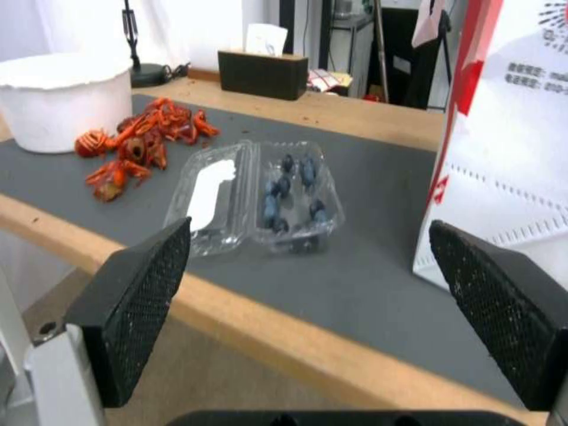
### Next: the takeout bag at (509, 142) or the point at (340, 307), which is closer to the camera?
the takeout bag at (509, 142)

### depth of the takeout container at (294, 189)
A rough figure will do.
17 inches

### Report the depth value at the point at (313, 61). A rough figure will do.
55 inches

